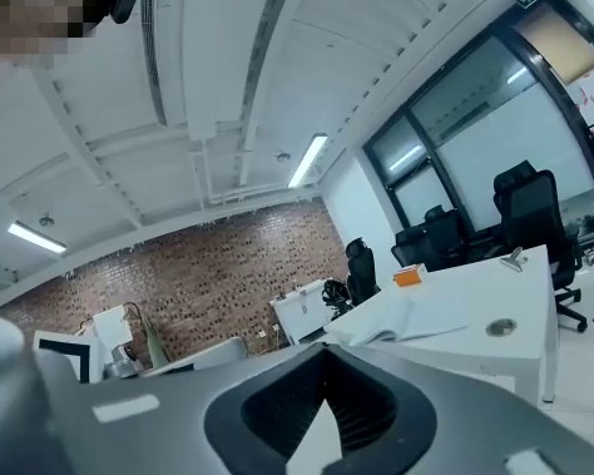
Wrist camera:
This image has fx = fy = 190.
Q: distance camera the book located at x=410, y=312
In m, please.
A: 0.527
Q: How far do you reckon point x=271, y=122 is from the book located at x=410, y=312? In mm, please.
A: 2476
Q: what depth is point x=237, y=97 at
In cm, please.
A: 138.9
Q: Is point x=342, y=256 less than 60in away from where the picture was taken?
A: no
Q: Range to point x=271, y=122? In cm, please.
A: 219.8
